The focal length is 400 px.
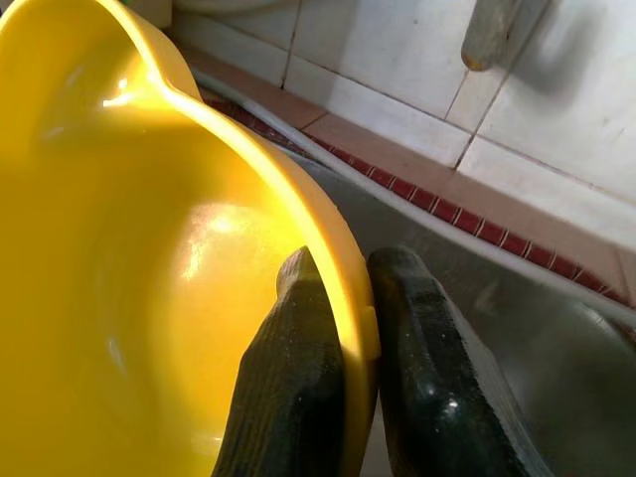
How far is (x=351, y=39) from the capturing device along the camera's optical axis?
363 millimetres

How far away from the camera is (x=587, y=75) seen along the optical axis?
303 millimetres

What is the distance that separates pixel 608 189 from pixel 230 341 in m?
0.349

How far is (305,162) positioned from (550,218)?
22.4cm

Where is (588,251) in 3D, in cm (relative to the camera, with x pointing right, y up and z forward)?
(22.4, -1.6, 32.8)

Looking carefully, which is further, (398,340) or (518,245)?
(518,245)

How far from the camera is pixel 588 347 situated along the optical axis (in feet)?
0.924

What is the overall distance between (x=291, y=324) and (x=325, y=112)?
0.363m

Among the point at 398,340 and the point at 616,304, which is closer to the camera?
the point at 398,340

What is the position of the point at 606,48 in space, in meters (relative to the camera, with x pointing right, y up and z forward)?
(0.212, 0.136, 0.291)

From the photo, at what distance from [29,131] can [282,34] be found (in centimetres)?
30.4

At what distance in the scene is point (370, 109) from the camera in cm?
38.6

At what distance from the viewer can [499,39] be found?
254 mm

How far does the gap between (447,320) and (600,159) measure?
0.348m

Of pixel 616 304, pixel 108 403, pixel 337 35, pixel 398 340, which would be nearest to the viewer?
pixel 398 340

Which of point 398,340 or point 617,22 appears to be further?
point 617,22

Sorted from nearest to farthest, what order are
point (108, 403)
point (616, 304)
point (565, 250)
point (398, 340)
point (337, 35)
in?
1. point (398, 340)
2. point (108, 403)
3. point (616, 304)
4. point (565, 250)
5. point (337, 35)

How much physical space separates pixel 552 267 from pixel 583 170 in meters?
0.101

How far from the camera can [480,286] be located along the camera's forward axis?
322 mm

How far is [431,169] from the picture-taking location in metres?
0.367

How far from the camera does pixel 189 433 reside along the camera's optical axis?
0.133 meters

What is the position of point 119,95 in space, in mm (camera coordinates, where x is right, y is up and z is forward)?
(-61, 42, 122)

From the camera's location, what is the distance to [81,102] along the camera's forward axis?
132mm
